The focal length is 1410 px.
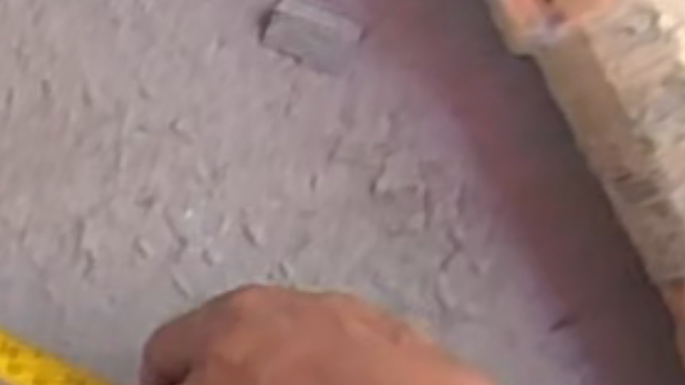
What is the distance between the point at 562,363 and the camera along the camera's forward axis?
519mm

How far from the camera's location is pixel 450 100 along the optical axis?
20.50 inches

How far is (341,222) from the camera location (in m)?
0.53

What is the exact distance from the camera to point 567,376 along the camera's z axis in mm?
518

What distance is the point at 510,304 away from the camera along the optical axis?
52.2 cm

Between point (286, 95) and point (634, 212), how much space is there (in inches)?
5.25

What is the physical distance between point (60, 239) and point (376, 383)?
0.20 m

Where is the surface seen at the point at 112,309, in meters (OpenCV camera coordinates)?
(-0.086, 0.044, 0.528)

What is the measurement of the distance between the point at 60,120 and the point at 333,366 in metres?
0.20

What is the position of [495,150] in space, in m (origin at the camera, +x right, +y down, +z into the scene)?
(0.055, -0.015, 0.522)

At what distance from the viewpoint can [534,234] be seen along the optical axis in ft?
1.72

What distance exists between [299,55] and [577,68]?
110 millimetres

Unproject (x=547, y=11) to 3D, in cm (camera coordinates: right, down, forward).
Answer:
(6.4, -5.8, 45.8)

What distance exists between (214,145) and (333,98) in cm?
4.8

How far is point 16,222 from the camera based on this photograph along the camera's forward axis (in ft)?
1.74

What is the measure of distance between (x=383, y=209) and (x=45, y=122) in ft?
0.43

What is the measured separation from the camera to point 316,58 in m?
0.52

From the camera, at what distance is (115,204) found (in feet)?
1.73
